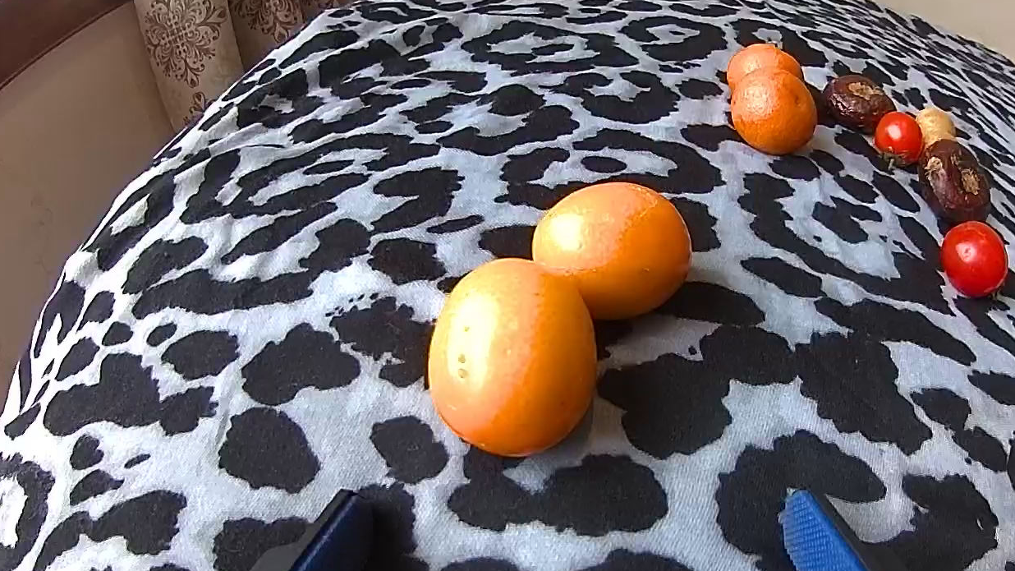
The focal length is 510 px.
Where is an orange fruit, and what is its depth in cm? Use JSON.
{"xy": [512, 352], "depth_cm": 9.8}
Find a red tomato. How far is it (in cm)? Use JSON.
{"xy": [973, 252], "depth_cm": 14.3}
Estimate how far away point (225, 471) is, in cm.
10.7
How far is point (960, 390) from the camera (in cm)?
12.3
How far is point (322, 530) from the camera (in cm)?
8.5
